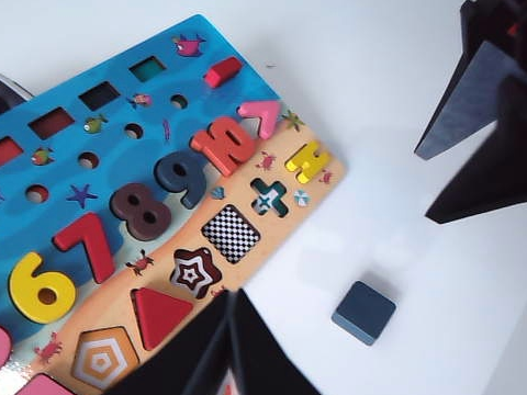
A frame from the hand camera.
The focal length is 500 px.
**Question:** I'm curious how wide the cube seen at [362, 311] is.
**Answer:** 3.3 centimeters

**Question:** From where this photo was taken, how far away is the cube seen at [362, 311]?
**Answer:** 33.9 centimeters

